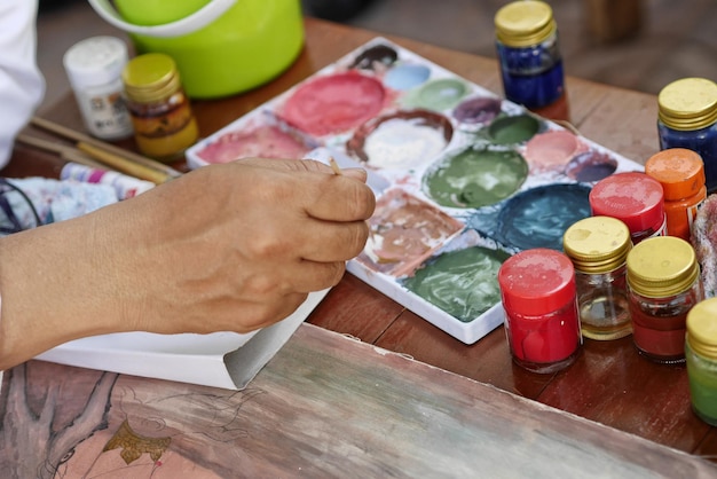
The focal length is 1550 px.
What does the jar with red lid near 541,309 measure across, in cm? 3.4 cm.
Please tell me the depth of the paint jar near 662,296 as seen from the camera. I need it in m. 0.717 m.
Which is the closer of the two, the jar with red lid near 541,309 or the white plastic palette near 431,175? The jar with red lid.
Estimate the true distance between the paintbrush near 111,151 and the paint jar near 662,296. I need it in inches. 15.9 in.
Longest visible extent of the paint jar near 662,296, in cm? 5.9 cm.
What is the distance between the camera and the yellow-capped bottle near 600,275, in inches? 29.7 in.
